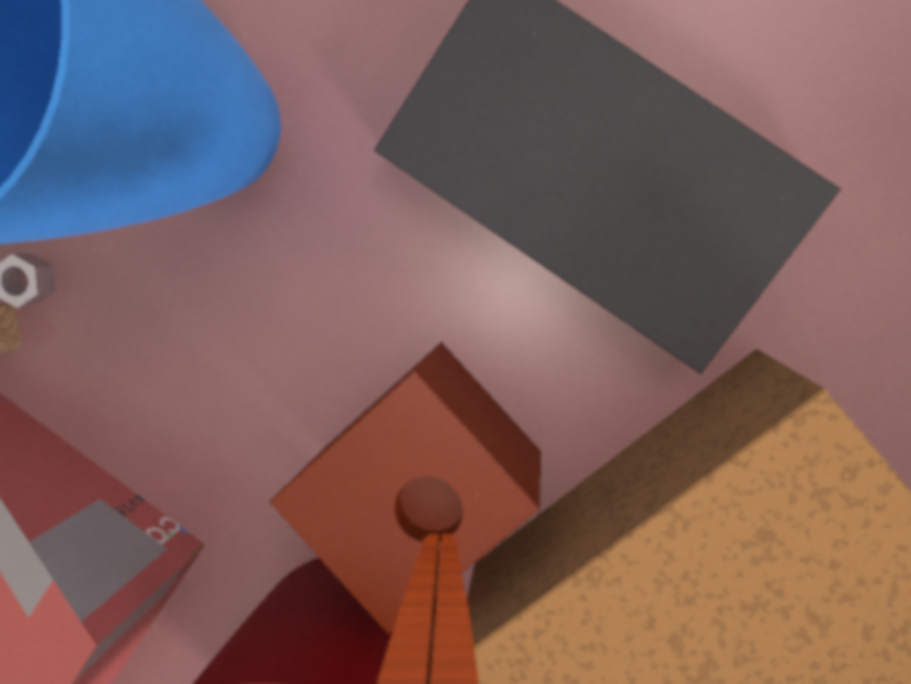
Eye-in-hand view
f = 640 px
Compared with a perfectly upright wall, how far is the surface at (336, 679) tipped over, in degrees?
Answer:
0
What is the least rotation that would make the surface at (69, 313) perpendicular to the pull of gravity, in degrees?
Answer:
0
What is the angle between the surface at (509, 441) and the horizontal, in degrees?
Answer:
90
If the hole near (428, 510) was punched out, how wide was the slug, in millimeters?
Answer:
23
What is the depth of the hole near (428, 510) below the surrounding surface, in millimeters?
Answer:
9
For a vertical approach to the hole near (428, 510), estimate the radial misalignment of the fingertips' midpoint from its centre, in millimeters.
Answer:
29
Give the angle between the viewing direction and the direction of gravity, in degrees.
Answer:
13
